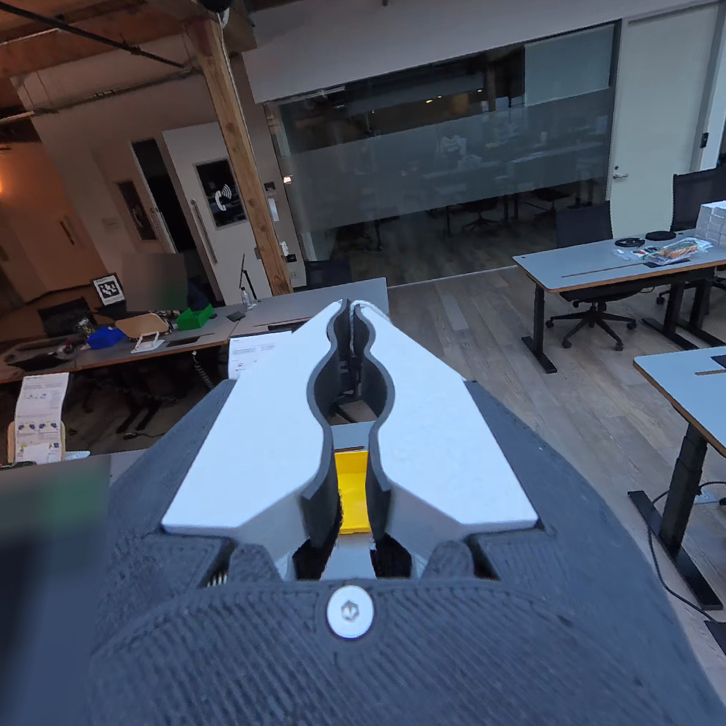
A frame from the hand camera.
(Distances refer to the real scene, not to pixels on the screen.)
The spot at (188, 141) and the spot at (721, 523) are 5.7 meters apart.
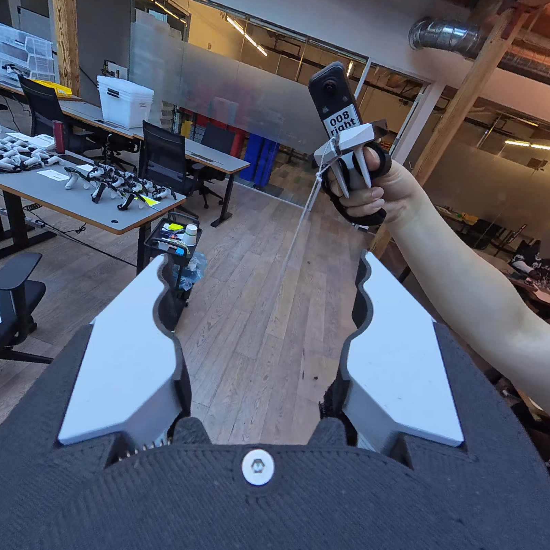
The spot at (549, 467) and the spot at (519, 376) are 1.8 meters apart.
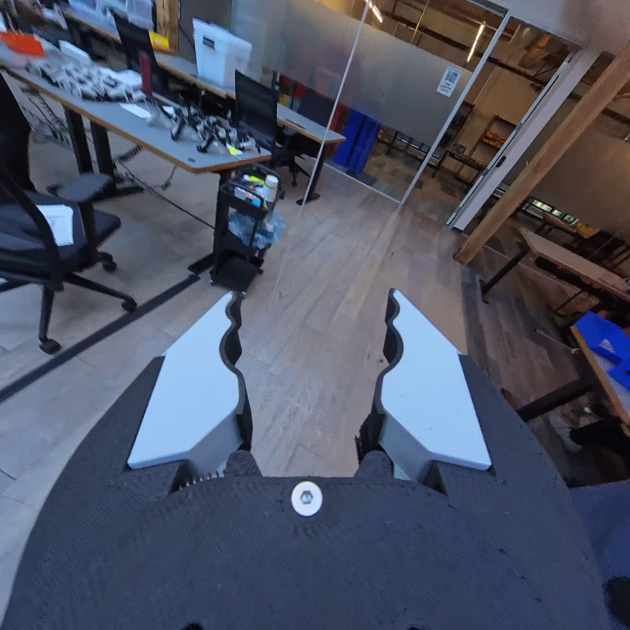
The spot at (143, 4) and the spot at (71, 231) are 3.9 meters apart.
